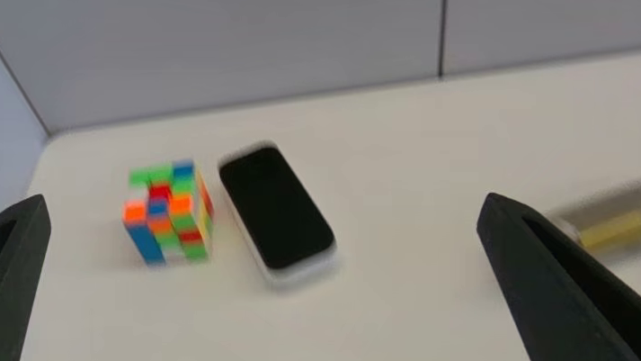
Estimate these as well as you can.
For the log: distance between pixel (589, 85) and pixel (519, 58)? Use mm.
around 64 mm
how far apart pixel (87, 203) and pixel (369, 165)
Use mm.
around 266 mm
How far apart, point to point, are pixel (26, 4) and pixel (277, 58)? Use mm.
around 231 mm
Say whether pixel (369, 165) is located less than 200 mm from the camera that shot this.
no
